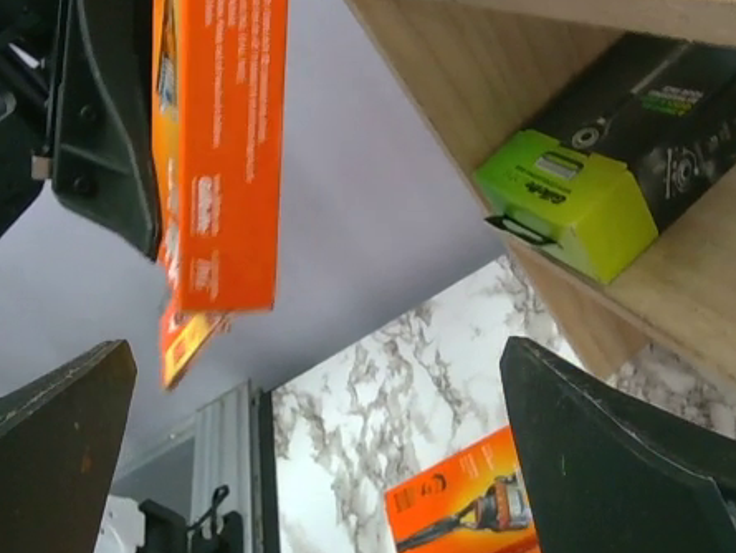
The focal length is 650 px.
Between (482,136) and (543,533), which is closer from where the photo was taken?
(543,533)

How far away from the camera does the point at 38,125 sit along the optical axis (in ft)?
1.072

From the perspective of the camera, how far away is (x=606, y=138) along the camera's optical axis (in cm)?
37.9

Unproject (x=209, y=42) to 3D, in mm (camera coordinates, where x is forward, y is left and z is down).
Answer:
(145, 36, -53)

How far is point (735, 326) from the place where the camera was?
1.058 ft

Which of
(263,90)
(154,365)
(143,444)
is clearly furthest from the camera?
(143,444)

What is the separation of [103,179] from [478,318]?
1.725 feet

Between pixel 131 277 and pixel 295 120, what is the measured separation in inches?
10.71

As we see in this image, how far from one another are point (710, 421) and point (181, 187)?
1.639ft

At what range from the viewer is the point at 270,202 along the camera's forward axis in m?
0.158

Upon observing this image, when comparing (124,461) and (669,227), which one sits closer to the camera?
(669,227)

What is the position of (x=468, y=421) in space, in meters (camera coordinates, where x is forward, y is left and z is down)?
(0.645, -0.098, 0.142)

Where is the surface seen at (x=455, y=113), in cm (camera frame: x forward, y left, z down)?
(40.9, -5.5, -10.2)

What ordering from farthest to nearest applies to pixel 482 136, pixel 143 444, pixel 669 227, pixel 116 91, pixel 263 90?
pixel 143 444 → pixel 482 136 → pixel 669 227 → pixel 116 91 → pixel 263 90

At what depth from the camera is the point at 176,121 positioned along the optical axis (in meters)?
0.159

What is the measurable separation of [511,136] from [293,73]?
282 millimetres

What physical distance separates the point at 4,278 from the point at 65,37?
0.548 meters

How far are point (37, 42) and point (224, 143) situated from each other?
0.230 meters

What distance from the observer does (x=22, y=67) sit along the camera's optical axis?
0.330m

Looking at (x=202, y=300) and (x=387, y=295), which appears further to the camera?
(x=387, y=295)

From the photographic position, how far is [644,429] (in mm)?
91

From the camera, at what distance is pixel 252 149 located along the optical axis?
6.03 inches

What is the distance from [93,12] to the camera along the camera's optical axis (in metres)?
0.244
